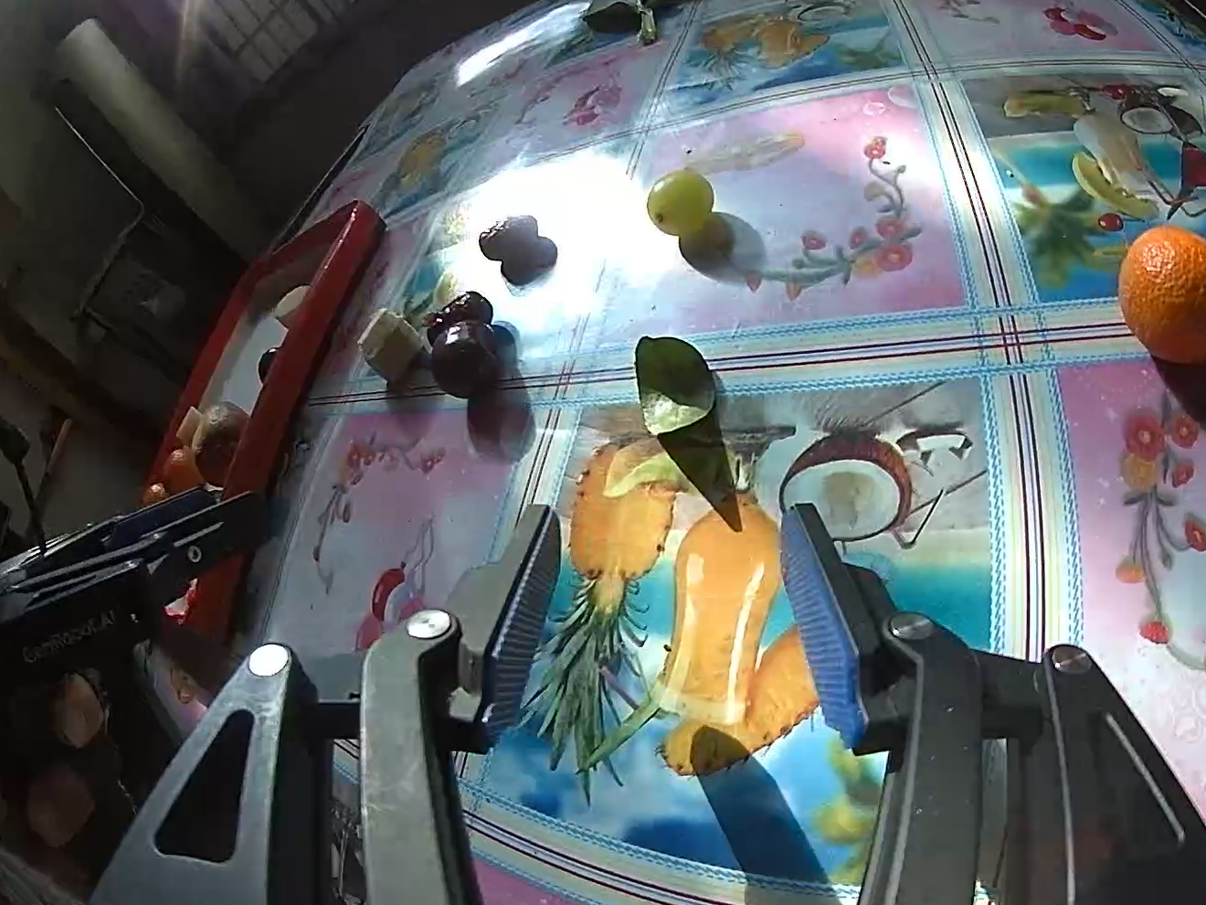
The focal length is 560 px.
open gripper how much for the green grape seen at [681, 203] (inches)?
0.9 inches
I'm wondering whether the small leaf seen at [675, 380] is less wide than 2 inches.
yes
